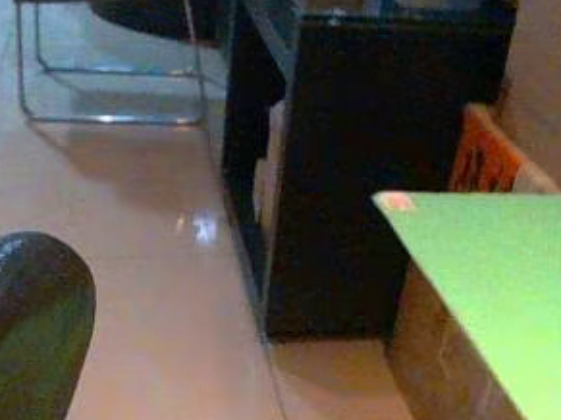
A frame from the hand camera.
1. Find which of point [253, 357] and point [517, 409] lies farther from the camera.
point [253, 357]
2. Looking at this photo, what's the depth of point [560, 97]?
roughly 86.4cm
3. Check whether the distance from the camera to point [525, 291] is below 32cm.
no
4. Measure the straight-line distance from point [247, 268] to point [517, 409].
roughly 103.5cm
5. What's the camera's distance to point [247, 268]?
roughly 141.1cm
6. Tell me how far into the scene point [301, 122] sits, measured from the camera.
roughly 102.1cm
